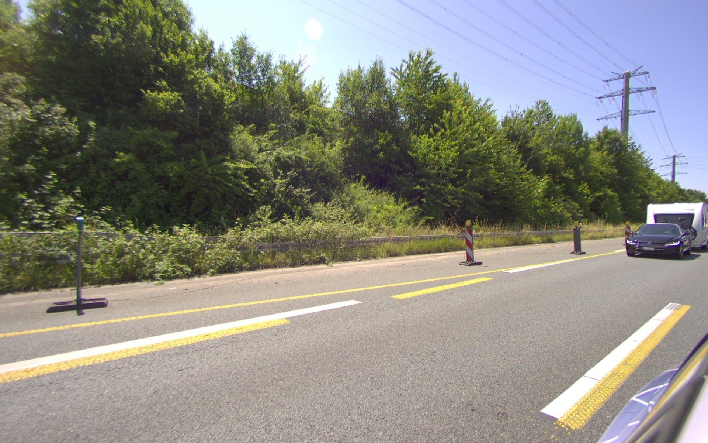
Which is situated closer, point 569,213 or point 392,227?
point 392,227

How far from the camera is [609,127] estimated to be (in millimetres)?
60548

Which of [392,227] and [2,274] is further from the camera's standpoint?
[392,227]

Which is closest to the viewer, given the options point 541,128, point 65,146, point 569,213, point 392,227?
point 65,146

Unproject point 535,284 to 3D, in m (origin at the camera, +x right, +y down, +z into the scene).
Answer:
(4.34, 1.49, 8.51)

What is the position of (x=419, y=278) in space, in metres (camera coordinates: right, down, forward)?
(1.79, 1.50, 9.31)

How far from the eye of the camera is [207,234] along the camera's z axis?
1306cm

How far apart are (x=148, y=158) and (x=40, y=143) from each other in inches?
119

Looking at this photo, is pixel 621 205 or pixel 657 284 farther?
pixel 621 205

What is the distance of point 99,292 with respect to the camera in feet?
24.6

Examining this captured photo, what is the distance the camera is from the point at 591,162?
172ft

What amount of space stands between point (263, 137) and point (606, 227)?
112ft

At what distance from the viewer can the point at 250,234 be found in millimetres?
11965

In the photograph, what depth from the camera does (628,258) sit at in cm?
1429

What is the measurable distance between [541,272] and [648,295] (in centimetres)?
325

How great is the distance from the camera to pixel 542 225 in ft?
104

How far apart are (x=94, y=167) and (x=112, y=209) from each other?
4.86 feet

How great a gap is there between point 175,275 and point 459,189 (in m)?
20.2

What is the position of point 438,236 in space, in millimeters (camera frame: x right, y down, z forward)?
(4258, 883, 17454)

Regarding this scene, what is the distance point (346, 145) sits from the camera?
23839 mm

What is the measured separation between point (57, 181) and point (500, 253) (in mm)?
16594

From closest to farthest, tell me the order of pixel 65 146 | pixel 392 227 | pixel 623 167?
1. pixel 65 146
2. pixel 392 227
3. pixel 623 167

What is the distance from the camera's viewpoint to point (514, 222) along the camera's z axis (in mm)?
28610
